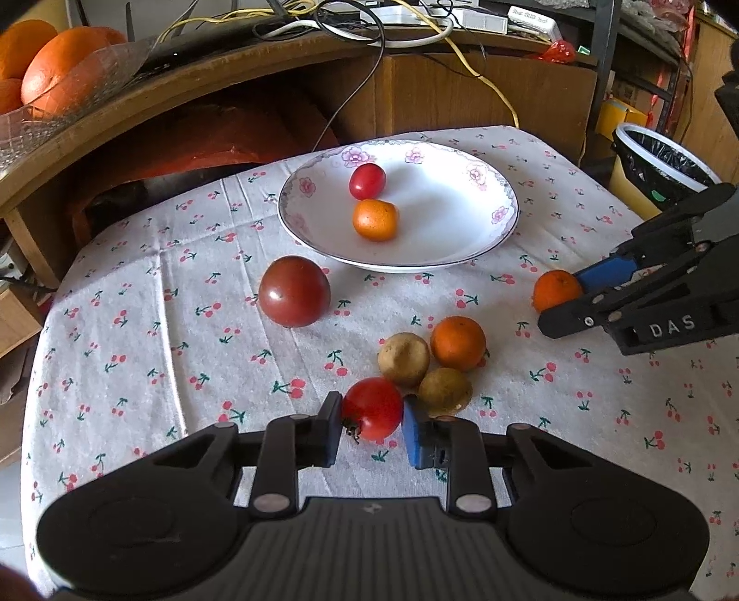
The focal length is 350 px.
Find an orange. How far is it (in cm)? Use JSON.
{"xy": [458, 343], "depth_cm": 17.4}
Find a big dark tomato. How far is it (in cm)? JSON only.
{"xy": [294, 291], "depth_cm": 18.4}
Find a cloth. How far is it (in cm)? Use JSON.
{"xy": [139, 324], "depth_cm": 20.9}
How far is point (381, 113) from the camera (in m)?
0.357
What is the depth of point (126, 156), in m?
0.284
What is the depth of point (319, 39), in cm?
23.5
